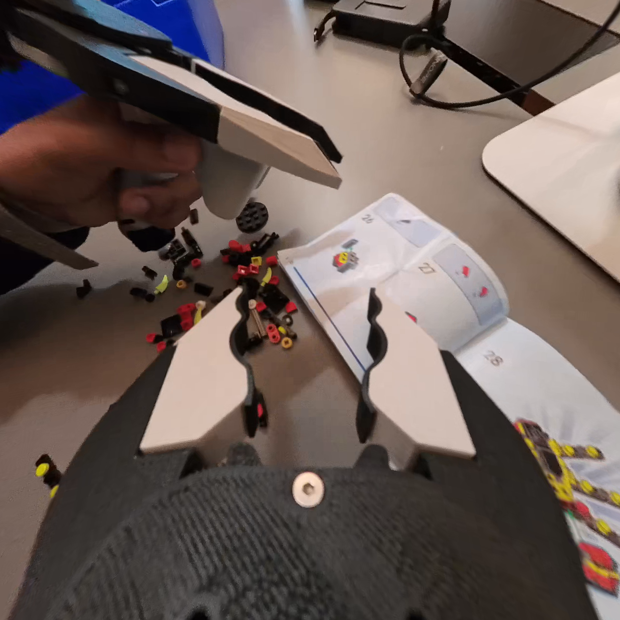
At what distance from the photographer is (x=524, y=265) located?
179 mm

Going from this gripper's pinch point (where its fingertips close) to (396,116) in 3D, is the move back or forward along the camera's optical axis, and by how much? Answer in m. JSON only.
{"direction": "forward", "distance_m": 0.105}

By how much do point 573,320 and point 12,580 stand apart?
0.40 metres

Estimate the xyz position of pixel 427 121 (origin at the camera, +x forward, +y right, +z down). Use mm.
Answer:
(247, 112, -179)

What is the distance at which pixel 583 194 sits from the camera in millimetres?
184

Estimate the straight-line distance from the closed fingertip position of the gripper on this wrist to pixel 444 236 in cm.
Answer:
10.5

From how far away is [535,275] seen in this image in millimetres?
175

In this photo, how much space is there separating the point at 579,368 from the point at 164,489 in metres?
0.21

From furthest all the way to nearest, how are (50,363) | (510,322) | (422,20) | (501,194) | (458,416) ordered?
(422,20), (50,363), (501,194), (510,322), (458,416)

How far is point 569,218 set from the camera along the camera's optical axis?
180 millimetres

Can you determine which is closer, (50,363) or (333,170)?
(333,170)

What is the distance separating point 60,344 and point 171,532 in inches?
11.28

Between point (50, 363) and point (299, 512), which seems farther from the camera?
point (50, 363)

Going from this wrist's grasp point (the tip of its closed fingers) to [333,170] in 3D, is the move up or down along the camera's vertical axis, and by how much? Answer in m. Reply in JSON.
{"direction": "up", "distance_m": 0.058}

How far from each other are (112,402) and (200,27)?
38.4 cm

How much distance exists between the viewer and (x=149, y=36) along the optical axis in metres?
0.13

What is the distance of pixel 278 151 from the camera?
12.3 centimetres

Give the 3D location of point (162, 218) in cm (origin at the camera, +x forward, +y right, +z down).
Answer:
(17.7, -10.1, -6.3)

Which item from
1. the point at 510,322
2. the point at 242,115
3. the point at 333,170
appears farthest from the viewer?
the point at 510,322

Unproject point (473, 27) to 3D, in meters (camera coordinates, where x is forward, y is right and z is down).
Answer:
(0.280, 0.177, -0.304)

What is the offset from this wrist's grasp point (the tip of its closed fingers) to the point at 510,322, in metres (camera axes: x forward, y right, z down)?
(0.012, 0.127, 0.022)

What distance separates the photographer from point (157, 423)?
0.07 metres

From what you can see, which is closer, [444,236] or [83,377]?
[444,236]

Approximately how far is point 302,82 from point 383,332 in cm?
35.5

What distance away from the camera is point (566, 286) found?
0.552 feet

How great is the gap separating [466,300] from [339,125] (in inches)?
8.84

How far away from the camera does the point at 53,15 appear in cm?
10.0
